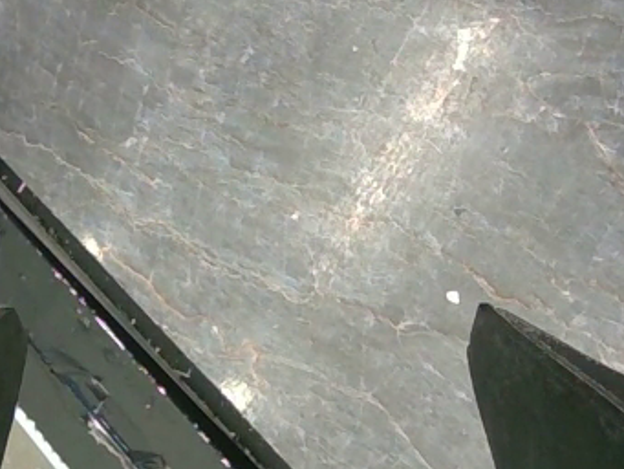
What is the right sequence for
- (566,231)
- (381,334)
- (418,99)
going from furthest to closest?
(381,334), (418,99), (566,231)

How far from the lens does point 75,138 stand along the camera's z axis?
20.46 inches

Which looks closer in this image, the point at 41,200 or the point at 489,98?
the point at 489,98

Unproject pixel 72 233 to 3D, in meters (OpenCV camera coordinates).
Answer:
(-0.167, -0.001, 0.539)

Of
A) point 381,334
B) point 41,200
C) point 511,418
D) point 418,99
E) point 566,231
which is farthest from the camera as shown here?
point 41,200

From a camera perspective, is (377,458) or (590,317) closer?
(590,317)

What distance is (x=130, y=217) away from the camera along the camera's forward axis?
50.6 centimetres

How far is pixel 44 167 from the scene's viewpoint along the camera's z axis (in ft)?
1.766

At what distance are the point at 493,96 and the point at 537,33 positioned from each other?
0.034 m

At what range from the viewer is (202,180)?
0.473 meters

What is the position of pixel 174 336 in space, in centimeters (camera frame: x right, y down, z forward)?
(-8.8, 6.5, 50.1)

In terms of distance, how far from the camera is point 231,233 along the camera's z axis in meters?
0.468

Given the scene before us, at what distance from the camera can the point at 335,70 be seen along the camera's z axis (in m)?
0.420

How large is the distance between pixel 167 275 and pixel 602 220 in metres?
0.261

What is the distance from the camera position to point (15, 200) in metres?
0.564

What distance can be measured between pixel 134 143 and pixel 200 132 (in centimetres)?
5.3

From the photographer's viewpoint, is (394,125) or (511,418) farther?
(394,125)

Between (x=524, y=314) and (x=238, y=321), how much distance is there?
17.0cm

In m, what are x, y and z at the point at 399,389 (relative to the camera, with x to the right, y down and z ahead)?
(0.046, 0.083, 0.428)

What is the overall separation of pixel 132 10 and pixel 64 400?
10.85 inches

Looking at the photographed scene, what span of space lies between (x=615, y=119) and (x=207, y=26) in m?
0.229

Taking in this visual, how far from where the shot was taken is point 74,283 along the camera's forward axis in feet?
1.785

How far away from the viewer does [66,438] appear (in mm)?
560
